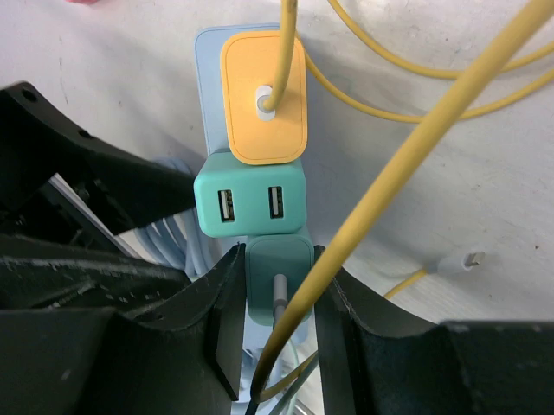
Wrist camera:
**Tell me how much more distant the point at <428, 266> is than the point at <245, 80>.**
~5.1 centimetres

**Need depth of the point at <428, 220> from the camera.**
~15.5 centimetres

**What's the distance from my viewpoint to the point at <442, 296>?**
~16.4 centimetres

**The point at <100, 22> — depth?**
~25.2 centimetres

